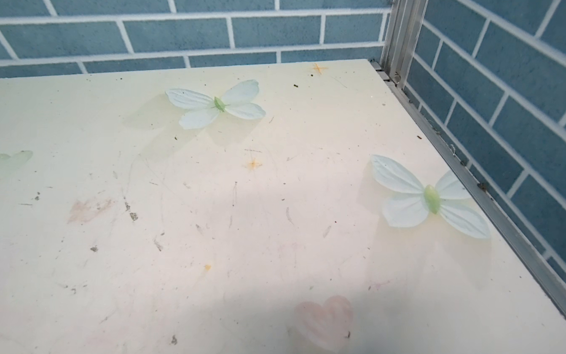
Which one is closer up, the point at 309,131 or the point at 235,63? The point at 309,131 is closer to the camera.
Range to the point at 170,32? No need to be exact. It's 38 centimetres away.
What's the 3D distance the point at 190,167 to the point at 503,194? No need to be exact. Somewhere around 32 centimetres.
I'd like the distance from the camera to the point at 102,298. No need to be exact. About 18 centimetres.
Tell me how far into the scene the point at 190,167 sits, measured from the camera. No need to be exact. The camera is 27 centimetres from the point at 190,167.
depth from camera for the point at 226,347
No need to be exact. Close to 16 centimetres.
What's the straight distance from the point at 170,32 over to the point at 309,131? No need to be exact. About 22 centimetres apart.
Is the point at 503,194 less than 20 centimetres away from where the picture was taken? No
